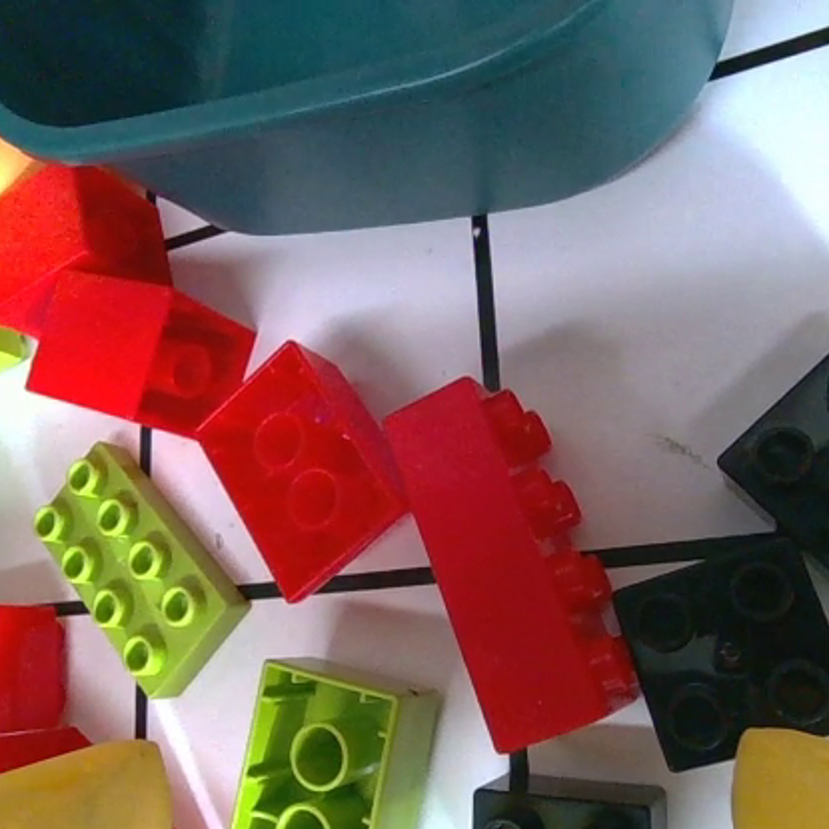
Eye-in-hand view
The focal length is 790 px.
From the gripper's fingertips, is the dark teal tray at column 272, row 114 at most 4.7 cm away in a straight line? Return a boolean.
False
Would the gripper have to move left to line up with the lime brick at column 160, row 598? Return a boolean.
True
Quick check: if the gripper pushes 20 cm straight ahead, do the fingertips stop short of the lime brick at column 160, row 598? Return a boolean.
False
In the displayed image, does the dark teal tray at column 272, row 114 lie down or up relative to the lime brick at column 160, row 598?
Up.
